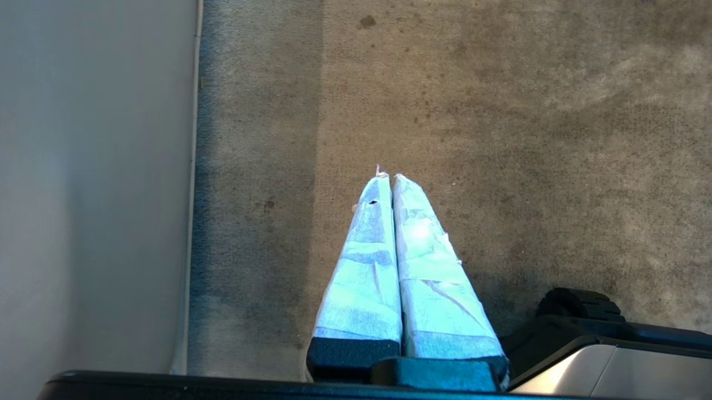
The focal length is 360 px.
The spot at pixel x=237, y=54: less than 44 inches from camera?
yes

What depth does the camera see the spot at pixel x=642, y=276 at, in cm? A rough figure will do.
60 centimetres

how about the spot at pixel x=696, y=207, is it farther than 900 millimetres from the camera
no

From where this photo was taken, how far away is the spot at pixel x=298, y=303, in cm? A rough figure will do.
60 centimetres

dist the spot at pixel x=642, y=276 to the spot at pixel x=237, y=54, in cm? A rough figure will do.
76 centimetres

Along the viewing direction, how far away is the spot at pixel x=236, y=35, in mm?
573 millimetres

